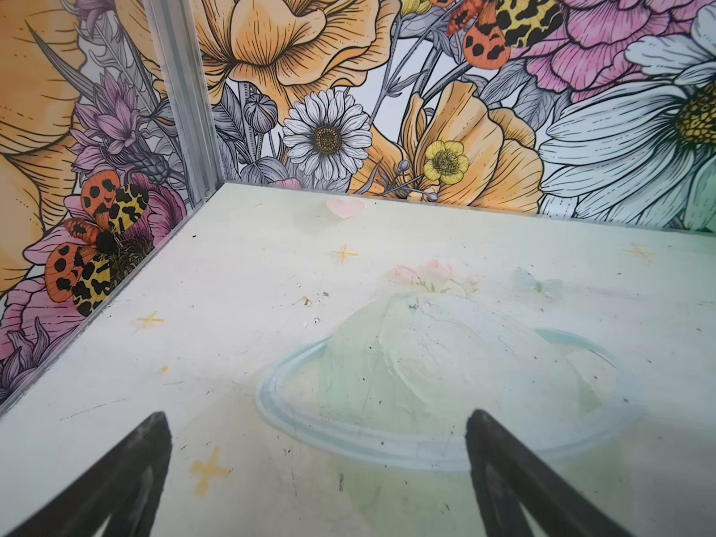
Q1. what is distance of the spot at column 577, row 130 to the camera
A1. 15.5 inches

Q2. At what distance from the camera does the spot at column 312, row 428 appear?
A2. 7.8 inches

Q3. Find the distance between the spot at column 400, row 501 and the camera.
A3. 7.0 inches

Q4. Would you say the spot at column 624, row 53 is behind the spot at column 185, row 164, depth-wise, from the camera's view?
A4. nope

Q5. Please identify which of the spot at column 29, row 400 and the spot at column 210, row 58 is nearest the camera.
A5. the spot at column 29, row 400

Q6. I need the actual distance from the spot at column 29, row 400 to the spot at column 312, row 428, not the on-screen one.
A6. 7.8 inches

